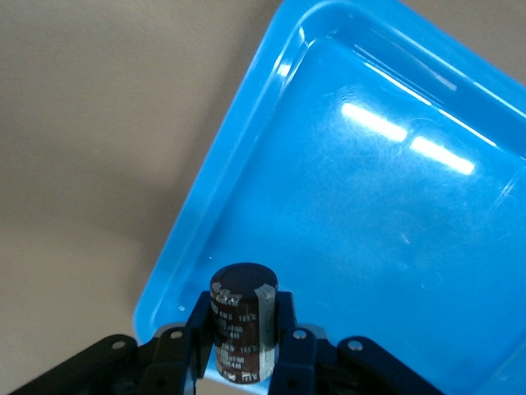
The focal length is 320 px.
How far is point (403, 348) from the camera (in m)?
0.267
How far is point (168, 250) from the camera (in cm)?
19.5
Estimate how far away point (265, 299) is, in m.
0.129
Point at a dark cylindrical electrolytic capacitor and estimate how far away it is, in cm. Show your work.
Pixel: (242, 322)
Edge pixels: (215, 325), (276, 321)
Apparent size = sqrt((276 - 215)**2 + (325 - 321)**2) = 61 px
True size ~ 2.6 cm
Distance = focal length * true size / apparent size = 320 * 2.6 / 61 = 13.6 cm
